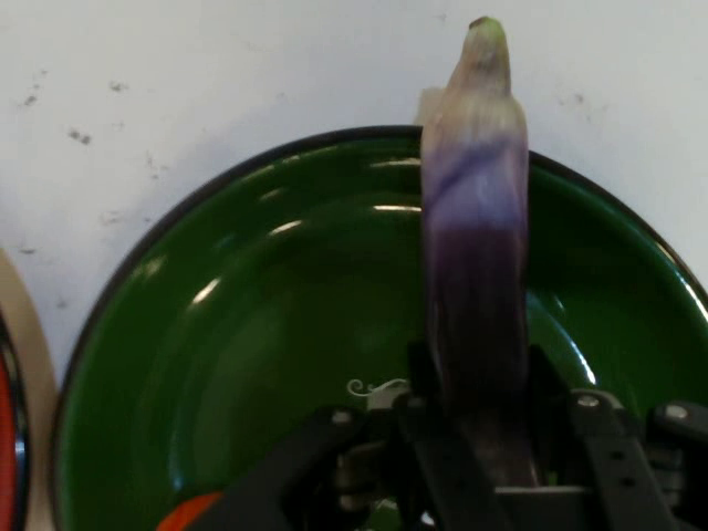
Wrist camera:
Quick sanity check: the round dark-green glossy plate seen at (221, 365) more than 100 mm out from the camera? (Y/N) -> Y
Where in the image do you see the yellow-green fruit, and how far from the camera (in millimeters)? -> Not visible
